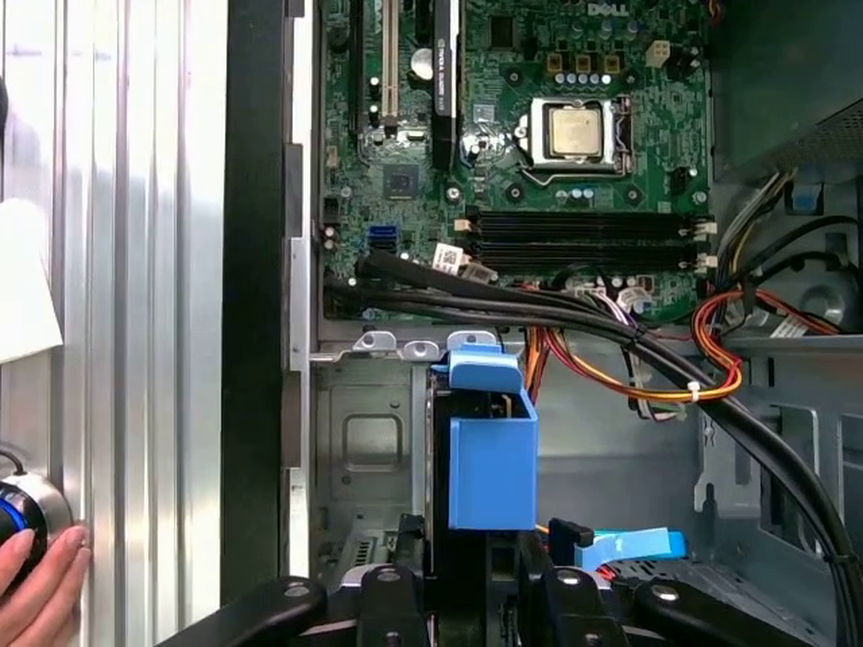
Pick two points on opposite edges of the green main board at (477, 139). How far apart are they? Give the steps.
Physical size ≈ 24.3 cm
Edge pixels: (325, 139), (707, 139)
Apparent size = 707 - 325 = 382 px
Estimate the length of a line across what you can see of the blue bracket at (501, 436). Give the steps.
Physical size ≈ 2.0 cm
Edge pixels: (451, 437), (537, 436)
Apparent size = sqrt((537 - 451)^2 + (437 - 436)^2) = 86 px
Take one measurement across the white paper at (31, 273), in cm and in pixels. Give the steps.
Physical size ≈ 9.6 cm
Edge pixels: (31, 204), (31, 353)
Apparent size = 353 - 204 = 149 px
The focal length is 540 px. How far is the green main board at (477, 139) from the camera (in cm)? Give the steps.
Depth = focal length * physical size / apparent size = 540 * 24.3 / 382 = 34.4 cm
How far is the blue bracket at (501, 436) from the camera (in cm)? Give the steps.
Depth = focal length * physical size / apparent size = 540 * 2.0 / 86 = 12.6 cm
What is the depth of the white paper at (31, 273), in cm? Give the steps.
Depth = focal length * physical size / apparent size = 540 * 9.6 / 149 = 34.8 cm
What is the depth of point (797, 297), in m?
0.347
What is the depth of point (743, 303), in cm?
29.9
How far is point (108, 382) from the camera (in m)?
0.339
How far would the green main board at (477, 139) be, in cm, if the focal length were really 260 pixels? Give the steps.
Depth = focal length * physical size / apparent size = 260 * 24.3 / 382 = 16.5 cm
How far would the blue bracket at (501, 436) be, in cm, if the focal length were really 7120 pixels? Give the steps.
Depth = focal length * physical size / apparent size = 7120 * 2.0 / 86 = 165.6 cm
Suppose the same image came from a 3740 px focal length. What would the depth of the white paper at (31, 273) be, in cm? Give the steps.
Depth = focal length * physical size / apparent size = 3740 * 9.6 / 149 = 241.0 cm
